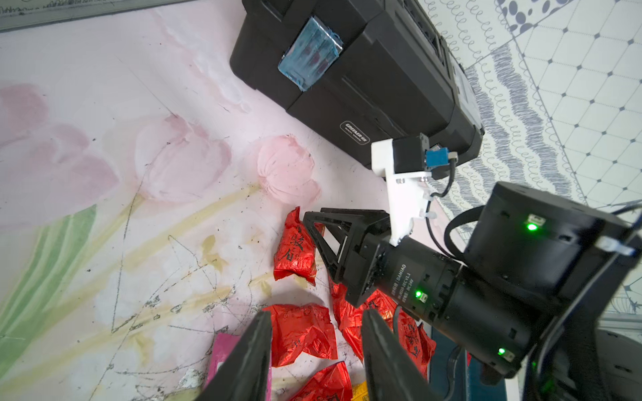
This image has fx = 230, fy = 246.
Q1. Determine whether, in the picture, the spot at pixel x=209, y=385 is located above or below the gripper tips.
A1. below

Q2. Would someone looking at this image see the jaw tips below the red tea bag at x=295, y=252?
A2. yes

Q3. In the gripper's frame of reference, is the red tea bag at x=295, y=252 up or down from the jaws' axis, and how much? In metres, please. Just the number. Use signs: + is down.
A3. 0.087

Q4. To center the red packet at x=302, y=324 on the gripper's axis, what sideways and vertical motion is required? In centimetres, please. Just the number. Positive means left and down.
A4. 1.5, 13.1

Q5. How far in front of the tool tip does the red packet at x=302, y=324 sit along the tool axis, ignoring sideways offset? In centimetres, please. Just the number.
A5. 9.0

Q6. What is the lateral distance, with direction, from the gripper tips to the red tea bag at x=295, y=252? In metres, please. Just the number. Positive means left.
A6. 0.025

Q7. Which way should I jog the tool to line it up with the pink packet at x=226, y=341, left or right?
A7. left

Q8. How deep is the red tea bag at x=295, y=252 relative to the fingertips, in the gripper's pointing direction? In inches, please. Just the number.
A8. 5.7

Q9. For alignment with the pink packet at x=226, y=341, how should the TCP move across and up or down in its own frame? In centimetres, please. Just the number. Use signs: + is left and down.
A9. 8.6, 12.5

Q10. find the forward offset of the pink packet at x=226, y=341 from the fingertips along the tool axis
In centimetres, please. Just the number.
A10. 7.0

